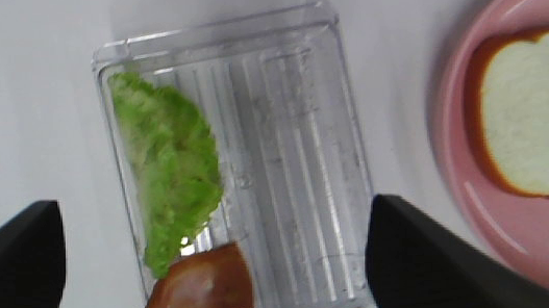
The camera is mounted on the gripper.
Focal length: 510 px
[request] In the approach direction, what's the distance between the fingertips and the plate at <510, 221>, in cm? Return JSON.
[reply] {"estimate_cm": 16.1}
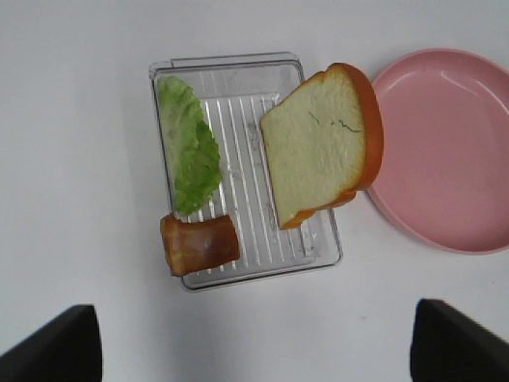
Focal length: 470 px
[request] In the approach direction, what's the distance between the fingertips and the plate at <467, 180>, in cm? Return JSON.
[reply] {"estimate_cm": 35.4}
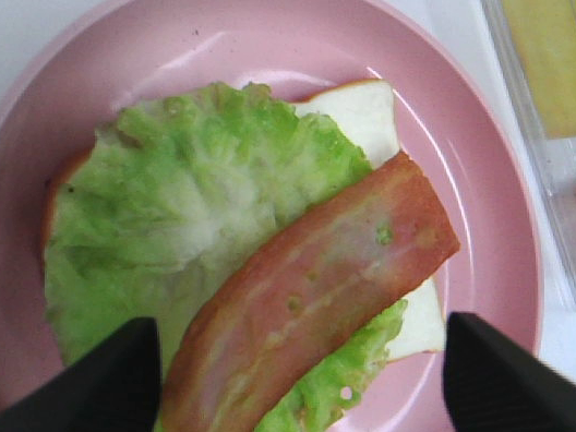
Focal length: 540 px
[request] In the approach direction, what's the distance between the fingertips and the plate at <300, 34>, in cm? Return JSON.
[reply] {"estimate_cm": 11.0}
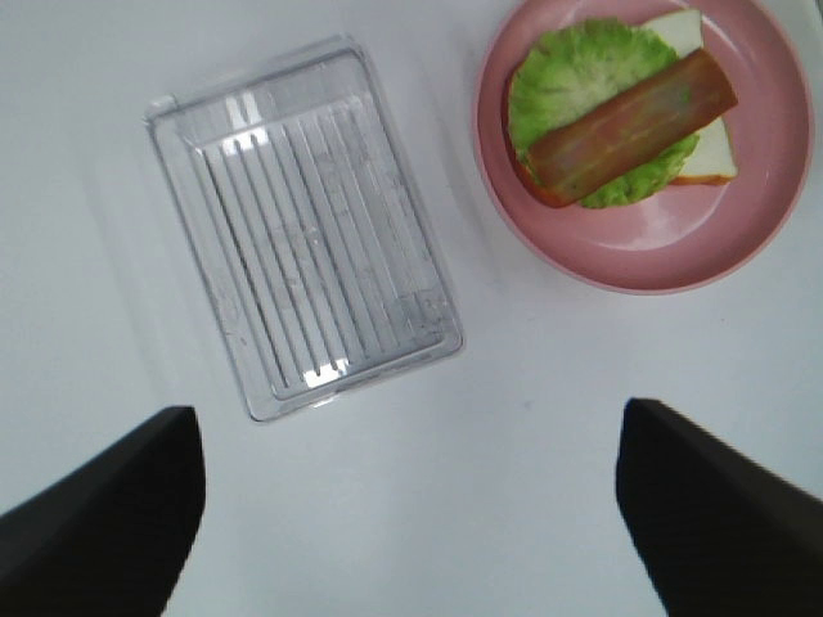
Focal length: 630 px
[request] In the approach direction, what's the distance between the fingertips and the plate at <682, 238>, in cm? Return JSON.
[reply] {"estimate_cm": 29.2}
